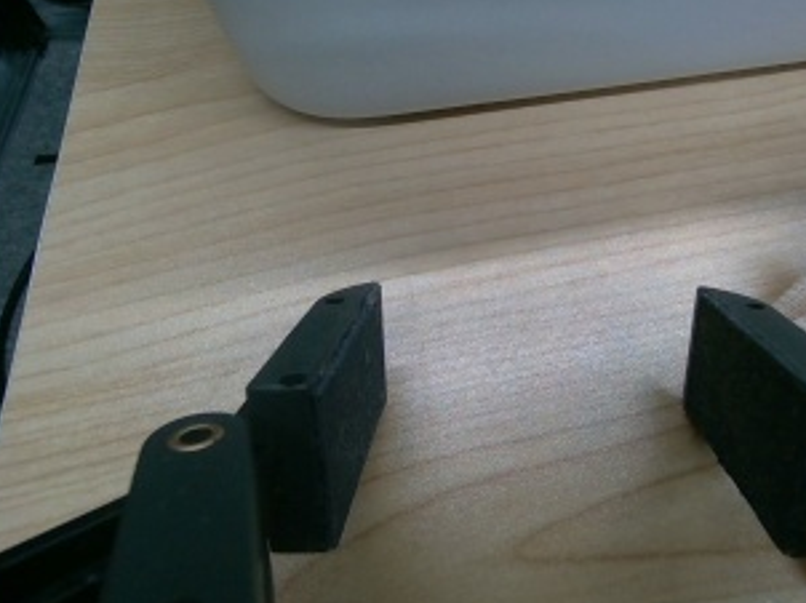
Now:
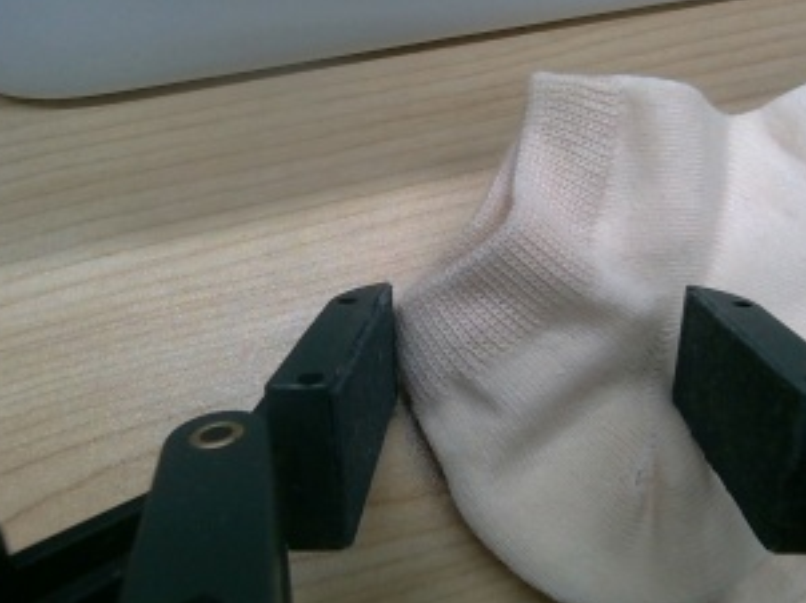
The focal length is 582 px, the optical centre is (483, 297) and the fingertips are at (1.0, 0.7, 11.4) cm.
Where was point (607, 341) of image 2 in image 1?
out of view
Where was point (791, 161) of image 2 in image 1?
out of view
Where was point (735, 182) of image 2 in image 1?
out of view
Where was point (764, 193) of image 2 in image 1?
out of view
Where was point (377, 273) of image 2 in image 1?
[683, 309]
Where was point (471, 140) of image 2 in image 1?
[751, 177]
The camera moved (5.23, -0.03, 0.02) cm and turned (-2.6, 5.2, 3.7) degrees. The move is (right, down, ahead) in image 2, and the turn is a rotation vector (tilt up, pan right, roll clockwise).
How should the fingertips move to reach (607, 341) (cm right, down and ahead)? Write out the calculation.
Same point in image 1: out of view, so can't triangulate
Depth ≈ 10.4 cm
Right of the camera = (x - centre x) * depth / focal length = (607 - 483) * 10.4 / 582 = 2.2 cm
Down from the camera = (y - centre y) * depth / focal length = (341 - 297) * 10.4 / 582 = 0.8 cm
From the fingertips = (right, down, depth) - fingertips = (2.2, 0.8, 10.4) - (1.0, 0.7, 11.4) = (1.2, 0.1, -1.0) cm
Is that point where the fingertips would close? yes
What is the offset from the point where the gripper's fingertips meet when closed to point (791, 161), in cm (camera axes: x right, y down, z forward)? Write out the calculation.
Same point in image 1: out of view, so can't triangulate
Depth ≈ 13.0 cm
Right of the camera = (x - centre x) * depth / focal length = (791 - 483) * 13.0 / 582 = 6.9 cm
Down from the camera = (y - centre y) * depth / focal length = (161 - 297) * 13.0 / 582 = -3.0 cm
From the fingertips = (right, down, depth) - fingertips = (6.9, -3.0, 13.0) - (1.0, 0.7, 11.4) = (5.9, -3.7, 1.6) cm
Is that point where the fingertips would close? no
